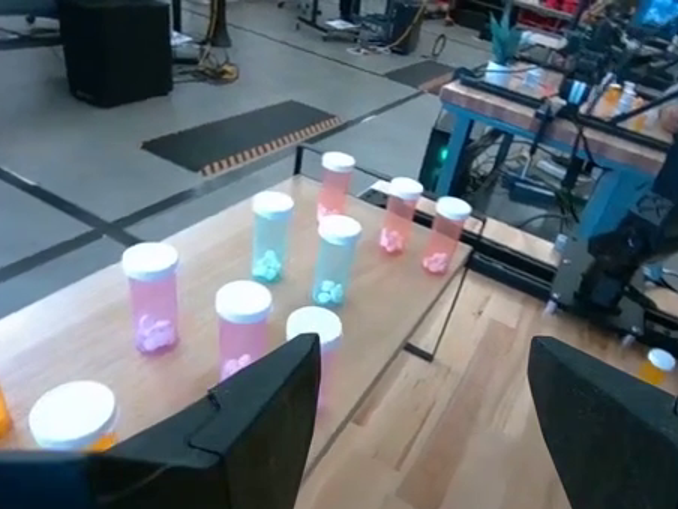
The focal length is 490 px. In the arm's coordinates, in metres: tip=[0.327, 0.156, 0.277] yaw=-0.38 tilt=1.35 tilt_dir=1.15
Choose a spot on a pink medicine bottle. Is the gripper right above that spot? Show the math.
Pink medicine bottle: at (405, 186)
Going straight down, the gripper lands: below the picture
Offset right in the picture ≈ 0.017 m
Offset up in the picture ≈ 0.287 m
Picture right, in the arm's axes = (cos(yaw), sin(yaw)) = (cos(-0.38), sin(-0.38)) = (0.929, -0.371)
Picture up, in the arm's axes = (-sin(yaw), cos(yaw)) = (0.371, 0.929)
Move = offset right × picture right + offset up × picture up = 0.017 × (0.929, -0.371) + 0.287 × (0.371, 0.929) = (0.122, 0.260) m
Target = tip + move = (0.327, 0.156) + (0.122, 0.260) = (0.449, 0.416) m
Distance to move = √(0.122² + 0.260²) = 0.287 m
Lined up (within 0.02 m)? 0.287 ≥ 0.02, so no
